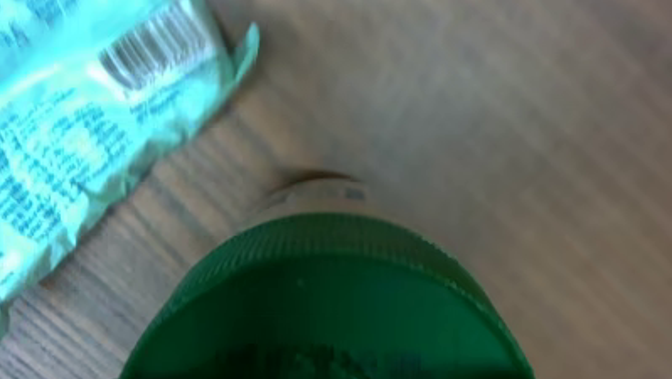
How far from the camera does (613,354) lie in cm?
18.2

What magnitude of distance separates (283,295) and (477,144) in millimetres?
113

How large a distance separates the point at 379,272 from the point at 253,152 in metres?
0.099

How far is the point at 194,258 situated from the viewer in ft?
0.539

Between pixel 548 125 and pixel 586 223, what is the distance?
3.5cm

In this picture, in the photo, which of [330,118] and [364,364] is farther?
[330,118]

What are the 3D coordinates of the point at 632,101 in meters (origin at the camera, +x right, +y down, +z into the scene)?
(0.092, -0.027, 0.169)

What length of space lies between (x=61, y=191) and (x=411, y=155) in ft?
0.317

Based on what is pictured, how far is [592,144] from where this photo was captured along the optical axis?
17.0 cm

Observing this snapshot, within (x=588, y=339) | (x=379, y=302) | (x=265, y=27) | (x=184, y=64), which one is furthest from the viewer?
(x=588, y=339)

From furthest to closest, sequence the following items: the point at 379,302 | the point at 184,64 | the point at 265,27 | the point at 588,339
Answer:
1. the point at 588,339
2. the point at 265,27
3. the point at 184,64
4. the point at 379,302

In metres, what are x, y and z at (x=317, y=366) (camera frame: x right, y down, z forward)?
(-0.002, 0.023, 0.069)

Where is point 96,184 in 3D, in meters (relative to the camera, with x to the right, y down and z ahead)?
(-0.061, -0.001, 0.142)

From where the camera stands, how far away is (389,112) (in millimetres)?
163

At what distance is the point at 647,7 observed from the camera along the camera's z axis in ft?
0.539

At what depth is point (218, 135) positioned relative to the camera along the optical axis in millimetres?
159

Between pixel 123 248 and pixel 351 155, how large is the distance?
0.239ft

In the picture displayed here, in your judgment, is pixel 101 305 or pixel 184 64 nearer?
pixel 184 64

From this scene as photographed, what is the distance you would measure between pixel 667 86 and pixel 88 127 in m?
0.169

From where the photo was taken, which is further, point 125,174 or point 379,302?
point 125,174

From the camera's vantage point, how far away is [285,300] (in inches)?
2.70

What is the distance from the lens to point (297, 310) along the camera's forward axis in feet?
0.225

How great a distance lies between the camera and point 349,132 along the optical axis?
0.533ft
